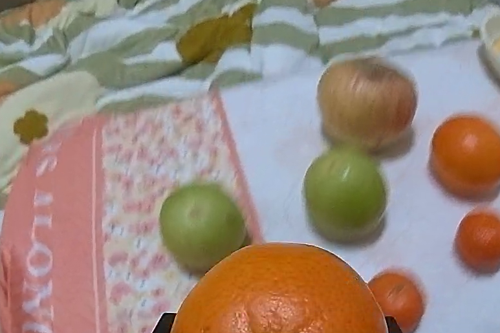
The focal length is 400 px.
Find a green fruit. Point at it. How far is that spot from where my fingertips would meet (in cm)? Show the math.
Where the fingertips would meet: pixel (279, 326), depth ≈ 13.1 cm
Green fruit: pixel (202, 221), depth ≈ 21.8 cm
Forward = object depth − fingertip depth = 21.8 − 13.1 = 8.7 cm
Right of the fingertips ≈ -4.3 cm
Down from the fingertips ≈ -3.5 cm
Total distance = √(forward² + right² + down²) = √(8.7² + (-4.3)² + (-3.5)²) = 10.3 cm
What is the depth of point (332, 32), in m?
0.743
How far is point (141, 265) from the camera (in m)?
0.250
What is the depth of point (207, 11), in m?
0.775
